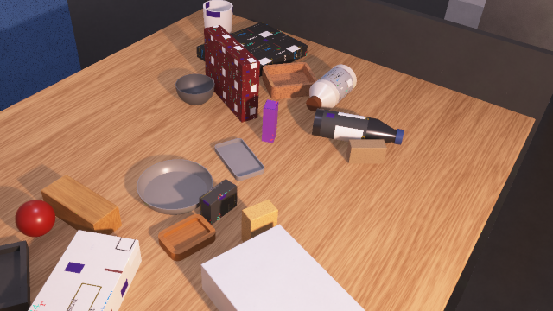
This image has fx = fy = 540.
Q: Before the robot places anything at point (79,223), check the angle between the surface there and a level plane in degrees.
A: 90°
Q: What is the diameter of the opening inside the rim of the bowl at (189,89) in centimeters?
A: 8cm
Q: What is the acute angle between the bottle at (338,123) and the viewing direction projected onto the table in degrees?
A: 80°
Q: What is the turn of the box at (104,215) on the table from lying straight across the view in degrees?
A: 35°
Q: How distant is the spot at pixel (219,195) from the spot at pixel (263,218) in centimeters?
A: 9cm
